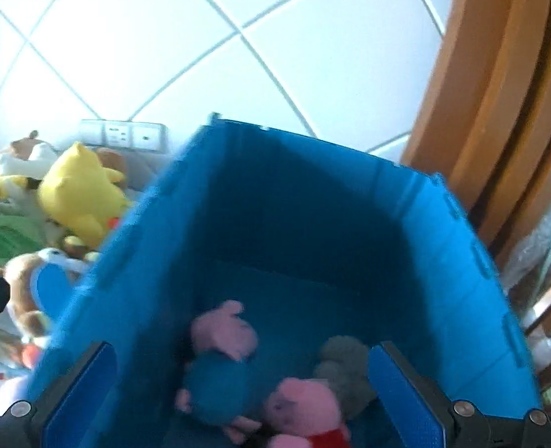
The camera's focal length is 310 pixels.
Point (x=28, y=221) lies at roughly 44 cm from the camera.
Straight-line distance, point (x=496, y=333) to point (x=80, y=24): 98 cm.
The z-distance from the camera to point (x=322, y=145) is 48 cm.
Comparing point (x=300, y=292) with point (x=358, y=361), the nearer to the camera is point (x=358, y=361).
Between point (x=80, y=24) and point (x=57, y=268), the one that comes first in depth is point (x=57, y=268).
